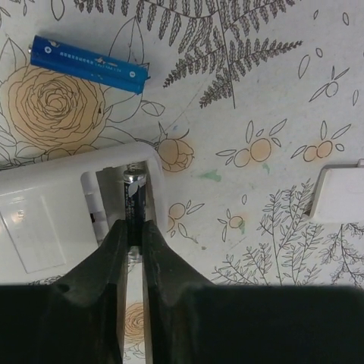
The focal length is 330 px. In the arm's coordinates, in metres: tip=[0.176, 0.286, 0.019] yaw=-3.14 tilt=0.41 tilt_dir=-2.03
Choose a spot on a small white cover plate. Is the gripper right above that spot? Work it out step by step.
Small white cover plate: pixel (354, 193)
Spot straight below the gripper: (129, 208)
Gap right in the image ≈ 0.124 m
Gap up in the image ≈ -0.002 m
Image right, in the arm's axes = (cos(yaw), sin(yaw)) = (cos(-3.14), sin(-3.14)) = (-1.000, -0.002)
Image up, in the arm's axes = (-sin(yaw), cos(yaw)) = (0.002, -1.000)
Move = gap right × image right + gap up × image up = 0.124 × (-1.000, -0.002) + (-0.002) × (0.002, -1.000) = (-0.124, 0.002) m
Target = tip + move = (0.176, 0.286) + (-0.124, 0.002) = (0.052, 0.288) m
Distance to move = √((-0.124)² + 0.002²) = 0.124 m
Lined up (within 0.02 m)? 0.124 ≥ 0.02, so no
